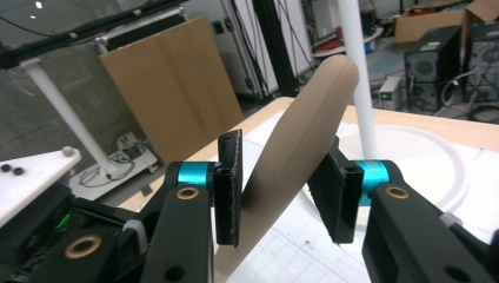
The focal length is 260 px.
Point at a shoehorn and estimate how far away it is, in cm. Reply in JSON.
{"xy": [312, 111], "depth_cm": 8.2}
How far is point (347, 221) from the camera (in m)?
0.083
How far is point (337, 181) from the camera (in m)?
0.081
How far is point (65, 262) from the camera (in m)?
0.047
